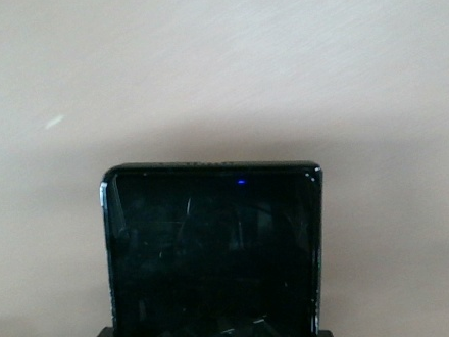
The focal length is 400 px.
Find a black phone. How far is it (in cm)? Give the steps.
Location: (214, 243)
Edge pixels: (111, 298), (318, 298)
Apparent size = 318 - 111 = 207 px
Actual size ~ 6.6 cm
Depth = focal length * actual size / apparent size = 400 * 6.6 / 207 = 12.8 cm
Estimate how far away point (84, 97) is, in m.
0.179
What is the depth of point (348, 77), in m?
0.173
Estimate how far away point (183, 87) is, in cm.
17.6
